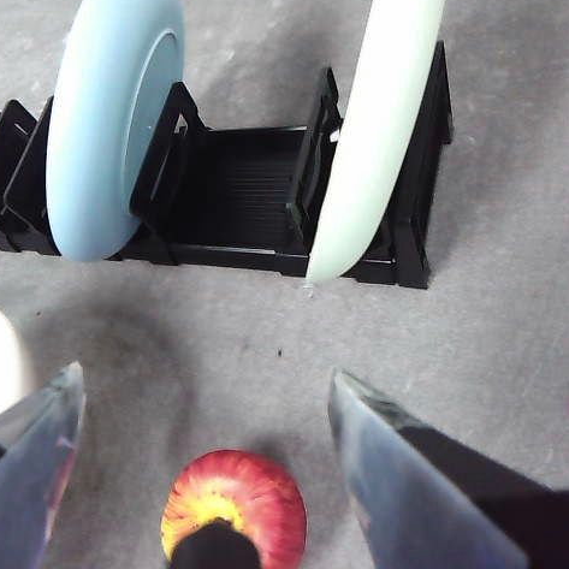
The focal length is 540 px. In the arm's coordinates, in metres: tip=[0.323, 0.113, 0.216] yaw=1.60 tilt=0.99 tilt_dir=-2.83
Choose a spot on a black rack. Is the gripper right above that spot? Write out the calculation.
Black rack: pixel (209, 197)
Going straight down, the gripper lands at: (349, 515)
Offset right in the image ≈ -0.074 m
Offset up in the image ≈ 0.229 m
Image right, in the arm's axes = (cos(yaw), sin(yaw)) = (cos(1.60), sin(1.60)) = (-0.029, 1.000)
Image up, in the arm's axes = (-sin(yaw), cos(yaw)) = (-1.000, -0.029)
Move = offset right × image right + offset up × image up = -0.074 × (-0.029, 1.000) + 0.229 × (-1.000, -0.029) = (-0.227, -0.081) m
New position = tip + move = (0.323, 0.113) + (-0.227, -0.081) = (0.096, 0.032) m
Length of the move = √((-0.227)² + (-0.081)²) = 0.241 m
Lined up (within 0.02 m)? 0.241 ≥ 0.02, so no
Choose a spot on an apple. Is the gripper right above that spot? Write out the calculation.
Apple: pixel (233, 508)
Going straight down, the gripper lands at: (349, 515)
Offset right in the image ≈ -0.045 m
Offset up in the image ≈ -0.004 m
Image right, in the arm's axes = (cos(yaw), sin(yaw)) = (cos(1.60), sin(1.60)) = (-0.029, 1.000)
Image up, in the arm's axes = (-sin(yaw), cos(yaw)) = (-1.000, -0.029)
Move = offset right × image right + offset up × image up = -0.045 × (-0.029, 1.000) + (-0.004) × (-1.000, -0.029) = (0.005, -0.045) m
New position = tip + move = (0.323, 0.113) + (0.005, -0.045) = (0.328, 0.068) m
Length of the move = √(0.005² + (-0.045)²) = 0.045 m
Lined up (within 0.02 m)? 0.045 ≥ 0.02, so no
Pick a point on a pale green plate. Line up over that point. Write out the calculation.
Pale green plate: pixel (378, 123)
Going straight down, the gripper lands at: (349, 515)
Offset right in the image ≈ 0.053 m
Offset up in the image ≈ 0.107 m
Image right, in the arm's axes = (cos(yaw), sin(yaw)) = (cos(1.60), sin(1.60)) = (-0.029, 1.000)
Image up, in the arm's axes = (-sin(yaw), cos(yaw)) = (-1.000, -0.029)
Move = offset right × image right + offset up × image up = 0.053 × (-0.029, 1.000) + 0.107 × (-1.000, -0.029) = (-0.109, 0.050) m
New position = tip + move = (0.323, 0.113) + (-0.109, 0.050) = (0.214, 0.163) m
Length of the move = √((-0.109)² + 0.050²) = 0.120 m
Already lined up (within 0.02 m)? 0.120 ≥ 0.02, so no
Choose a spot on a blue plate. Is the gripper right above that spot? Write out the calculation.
Blue plate: pixel (113, 123)
Going straight down, the gripper lands at: (349, 515)
Offset right in the image ≈ -0.073 m
Offset up in the image ≈ 0.170 m
Image right, in the arm's axes = (cos(yaw), sin(yaw)) = (cos(1.60), sin(1.60)) = (-0.029, 1.000)
Image up, in the arm's axes = (-sin(yaw), cos(yaw)) = (-1.000, -0.029)
Move = offset right × image right + offset up × image up = -0.073 × (-0.029, 1.000) + 0.170 × (-1.000, -0.029) = (-0.168, -0.078) m
New position = tip + move = (0.323, 0.113) + (-0.168, -0.078) = (0.155, 0.035) m
Length of the move = √((-0.168)² + (-0.078)²) = 0.185 m
Lined up (within 0.02 m)? 0.185 ≥ 0.02, so no
